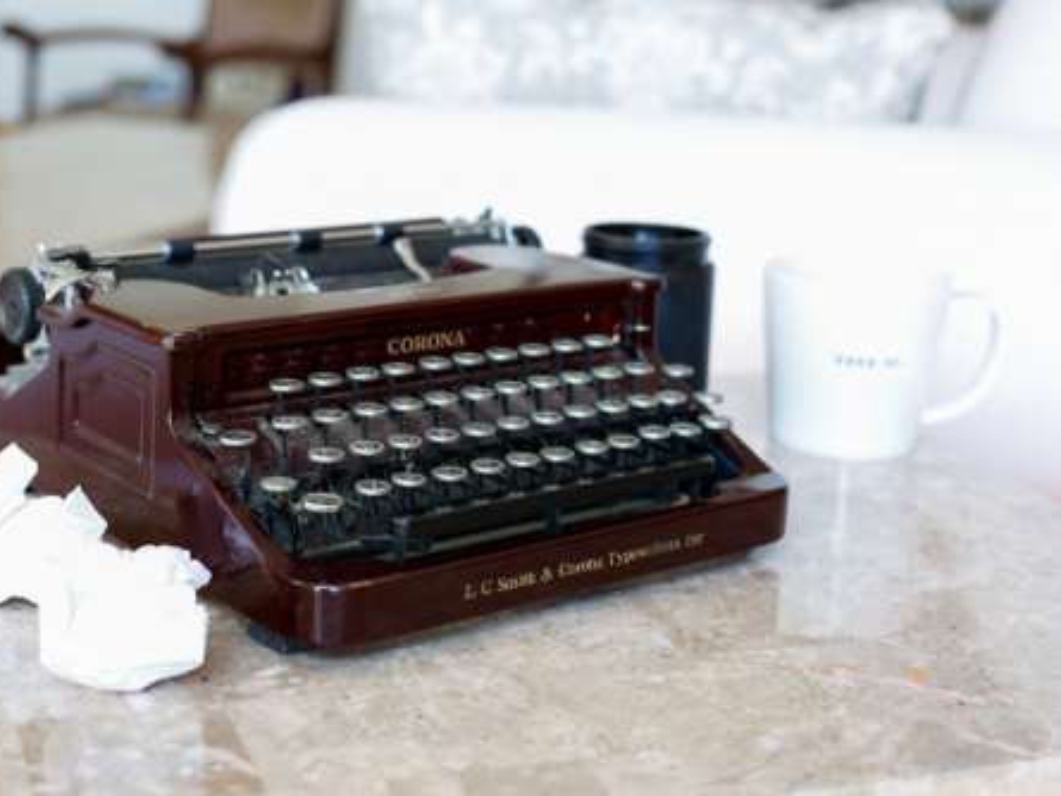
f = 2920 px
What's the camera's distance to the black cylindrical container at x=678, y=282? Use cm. About 148.1 centimetres.
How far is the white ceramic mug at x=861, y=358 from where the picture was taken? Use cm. About 147.7 centimetres.
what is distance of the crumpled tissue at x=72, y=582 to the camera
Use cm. About 118.5 centimetres.
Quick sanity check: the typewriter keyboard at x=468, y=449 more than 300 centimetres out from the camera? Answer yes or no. No.
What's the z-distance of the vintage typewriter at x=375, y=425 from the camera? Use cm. About 130.0 centimetres.
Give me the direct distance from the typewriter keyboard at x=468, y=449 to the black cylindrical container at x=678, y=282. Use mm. About 234 millimetres.
